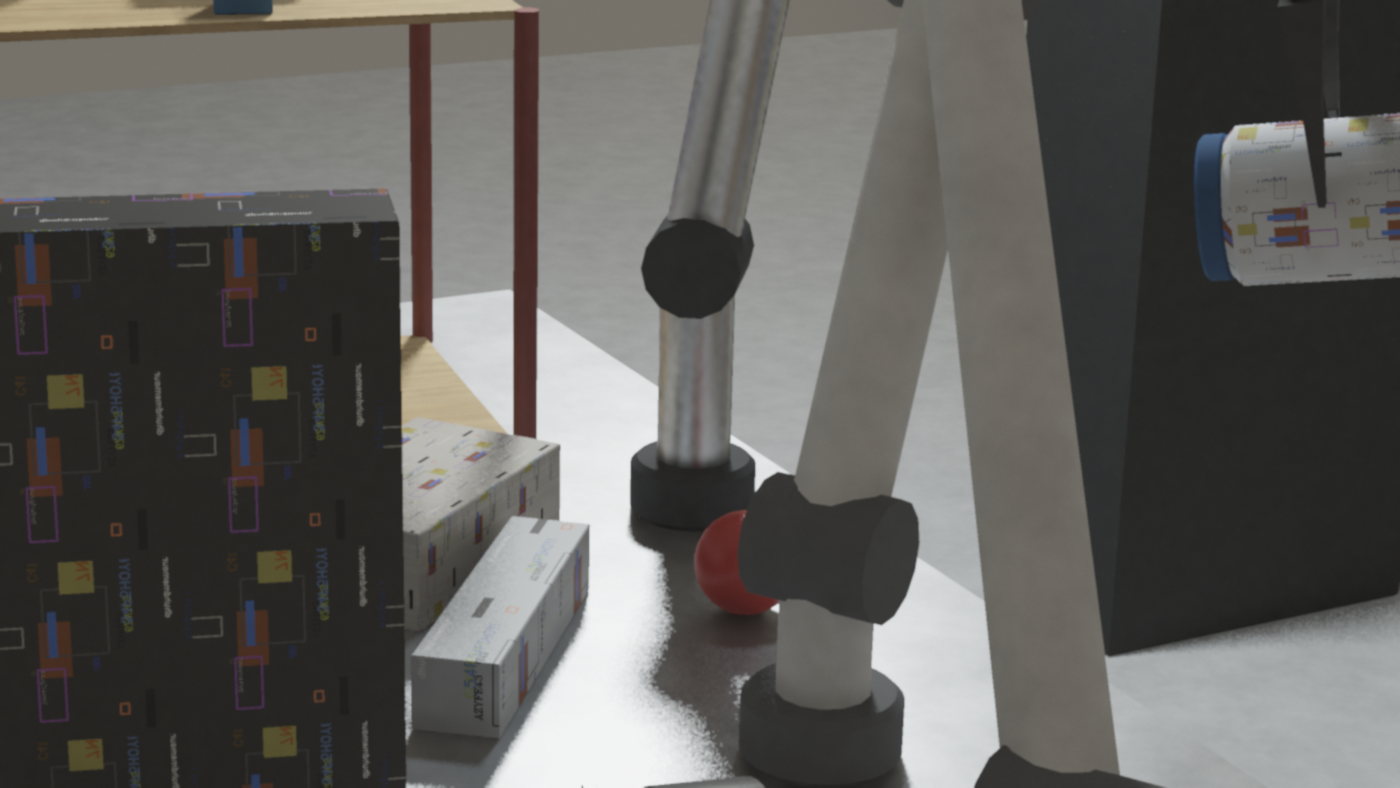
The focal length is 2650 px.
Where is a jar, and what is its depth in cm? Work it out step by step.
Location: (1280, 208)
Edges: (1295, 122), (1304, 281)
Size in pixels = sqrt((1304 - 1295)**2 + (281 - 122)**2) = 159 px
Physical size ~ 8.7 cm
Depth = focal length * physical size / size in pixels = 2650 * 8.7 / 159 = 145.0 cm
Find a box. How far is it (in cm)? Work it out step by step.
Location: (500, 628)
Edges: (453, 598), (549, 655)
Size in pixels = sqrt((549 - 453)**2 + (655 - 598)**2) = 112 px
Physical size ~ 5.9 cm
Depth = focal length * physical size / size in pixels = 2650 * 5.9 / 112 = 139.6 cm
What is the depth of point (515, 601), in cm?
135.6
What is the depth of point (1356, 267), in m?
1.45
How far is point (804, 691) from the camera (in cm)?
125.6
